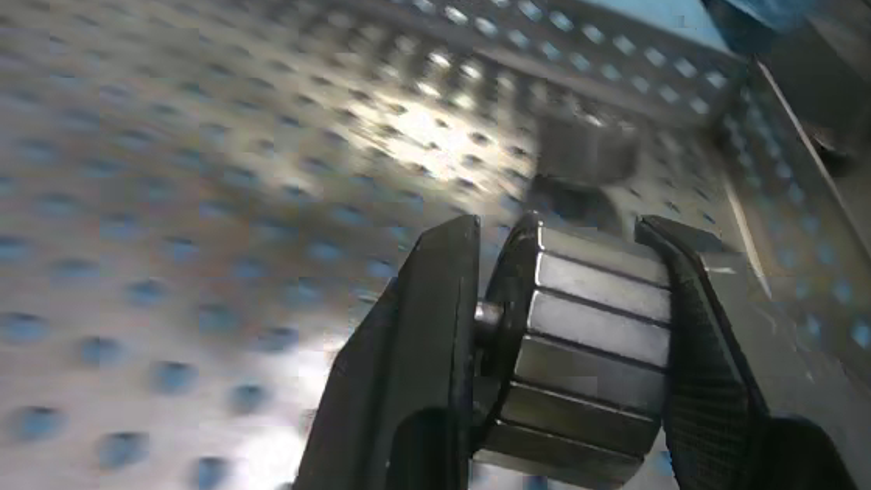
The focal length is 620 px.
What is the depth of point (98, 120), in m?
0.174
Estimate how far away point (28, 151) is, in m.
0.159
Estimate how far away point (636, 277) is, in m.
0.082
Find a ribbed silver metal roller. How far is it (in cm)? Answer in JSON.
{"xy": [576, 315], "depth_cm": 7.6}
